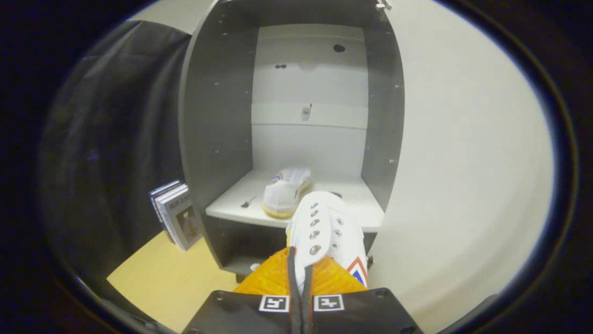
how far away is the point at (278, 277) from the camera in this shot
Use millimeters. Use a full sentence. -> The distance between the camera and the point at (278, 277) comes out to 90 millimeters.
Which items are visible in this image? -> Visible items include two white shoes, an open grey cabinet, several books, a pale yellow surface, dark fabric and a gripper with orange fingers.
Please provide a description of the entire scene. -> A gripper with orange fingers and black-and-white markers holds a white shoe in front of an open grey cabinet with a pale interior. Another white shoe rests on a shelf inside the cabinet. To the left are a dark curtain-like covering and some books standing on a pale yellow surface, while a plain light wall is visible on the right.
Does the grey shoe cabinet @ (210, 112) lie farther from the camera than the point at (315, 72)? True or false? -> false
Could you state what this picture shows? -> The picture shows a gripper holding a white shoe before an open cabinet in which another white shoe lies on a shelf.
quick check: the point at (351, 170) or the point at (383, 78) closer to cam? Use a full sentence. -> Comparing the point at (351, 170) and the point at (383, 78), the smaller distance from the camera belongs to the point at (383, 78).
